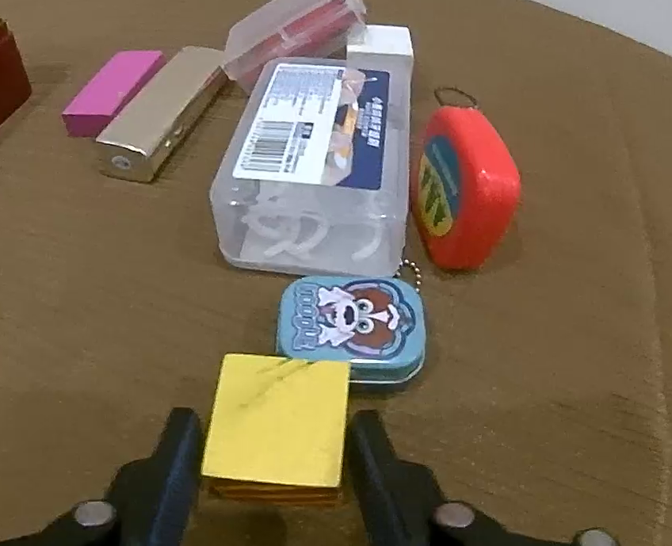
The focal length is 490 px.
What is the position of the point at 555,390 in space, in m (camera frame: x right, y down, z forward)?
(0.073, 0.038, 0.146)

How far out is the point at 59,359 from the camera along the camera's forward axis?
143 millimetres

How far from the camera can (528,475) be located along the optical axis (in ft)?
0.425

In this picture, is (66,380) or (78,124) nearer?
(66,380)

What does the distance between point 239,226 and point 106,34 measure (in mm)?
233

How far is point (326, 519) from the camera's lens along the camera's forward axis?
0.398ft

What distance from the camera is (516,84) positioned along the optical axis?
0.814ft

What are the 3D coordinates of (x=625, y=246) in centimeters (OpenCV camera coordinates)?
(12.5, -1.2, 18.4)

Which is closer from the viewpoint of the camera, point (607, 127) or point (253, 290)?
point (253, 290)

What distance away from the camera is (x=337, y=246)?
6.10 inches

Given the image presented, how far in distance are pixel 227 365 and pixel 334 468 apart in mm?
36

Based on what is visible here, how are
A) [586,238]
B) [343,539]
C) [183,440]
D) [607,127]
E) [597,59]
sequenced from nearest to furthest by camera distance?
[183,440] → [343,539] → [586,238] → [607,127] → [597,59]

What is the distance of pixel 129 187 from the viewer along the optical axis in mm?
190

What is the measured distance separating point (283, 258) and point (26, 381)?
0.320ft

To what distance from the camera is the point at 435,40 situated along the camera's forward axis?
27.1 centimetres

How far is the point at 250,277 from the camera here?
166 millimetres

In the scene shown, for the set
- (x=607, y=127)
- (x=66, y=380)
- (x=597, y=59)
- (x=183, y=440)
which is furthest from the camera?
(x=597, y=59)

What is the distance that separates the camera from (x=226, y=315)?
15.7cm

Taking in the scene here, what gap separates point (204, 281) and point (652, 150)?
0.793ft

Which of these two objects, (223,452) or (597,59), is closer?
(223,452)

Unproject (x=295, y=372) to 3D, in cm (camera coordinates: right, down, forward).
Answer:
(-0.9, 2.4, 11.5)

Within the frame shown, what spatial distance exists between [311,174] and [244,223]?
0.026 metres

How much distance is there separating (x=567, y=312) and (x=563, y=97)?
0.480ft
